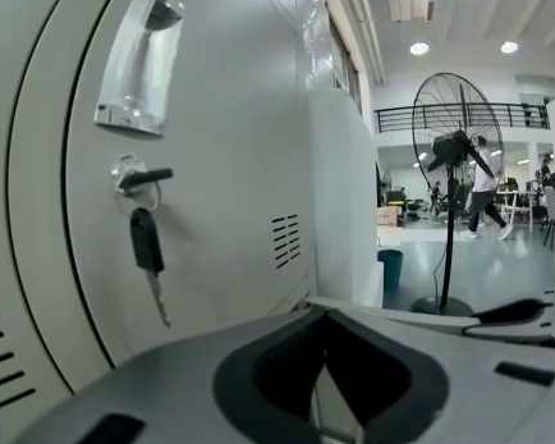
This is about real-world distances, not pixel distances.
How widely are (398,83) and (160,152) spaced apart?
6438 mm

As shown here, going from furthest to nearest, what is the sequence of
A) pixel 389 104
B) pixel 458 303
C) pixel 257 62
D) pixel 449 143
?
pixel 389 104
pixel 458 303
pixel 449 143
pixel 257 62

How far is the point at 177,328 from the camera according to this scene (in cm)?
12.2

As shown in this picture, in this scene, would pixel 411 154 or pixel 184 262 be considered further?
pixel 411 154

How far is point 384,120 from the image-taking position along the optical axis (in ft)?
15.464

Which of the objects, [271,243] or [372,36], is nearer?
[271,243]

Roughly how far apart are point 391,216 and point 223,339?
4283mm

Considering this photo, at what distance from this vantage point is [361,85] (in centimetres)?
430.2

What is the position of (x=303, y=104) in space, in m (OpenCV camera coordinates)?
(0.035, -0.191, 0.281)

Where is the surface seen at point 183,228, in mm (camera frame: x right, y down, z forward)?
(-62, 4, 127)

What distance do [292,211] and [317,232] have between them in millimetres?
104

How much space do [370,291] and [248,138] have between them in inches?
20.89

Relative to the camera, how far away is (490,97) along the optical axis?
8.021ft

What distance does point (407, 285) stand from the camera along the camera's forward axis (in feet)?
4.521

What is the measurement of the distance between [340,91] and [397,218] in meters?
4.104

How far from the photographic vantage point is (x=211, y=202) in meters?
0.148

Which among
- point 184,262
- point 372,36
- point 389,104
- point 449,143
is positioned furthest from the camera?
point 389,104

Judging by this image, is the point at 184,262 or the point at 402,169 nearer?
the point at 184,262

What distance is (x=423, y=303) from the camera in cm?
98.7

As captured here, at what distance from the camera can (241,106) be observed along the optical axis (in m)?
0.168

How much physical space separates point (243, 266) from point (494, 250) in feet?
9.906

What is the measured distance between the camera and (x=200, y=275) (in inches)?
5.48

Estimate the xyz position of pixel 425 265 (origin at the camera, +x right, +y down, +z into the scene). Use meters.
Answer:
(1.542, 0.497, 1.641)
